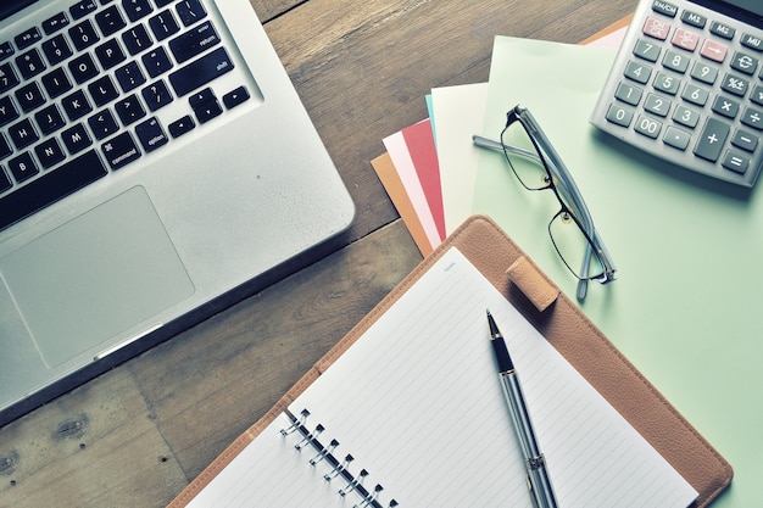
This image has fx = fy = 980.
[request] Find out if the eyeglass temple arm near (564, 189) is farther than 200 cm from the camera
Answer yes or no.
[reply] No
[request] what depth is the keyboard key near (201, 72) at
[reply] 62 cm
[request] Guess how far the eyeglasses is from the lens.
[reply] 66 cm
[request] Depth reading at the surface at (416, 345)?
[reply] 64 cm
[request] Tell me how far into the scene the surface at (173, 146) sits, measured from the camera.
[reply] 63 cm
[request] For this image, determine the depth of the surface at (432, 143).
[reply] 67 cm
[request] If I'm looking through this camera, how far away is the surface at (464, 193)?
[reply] 67 cm
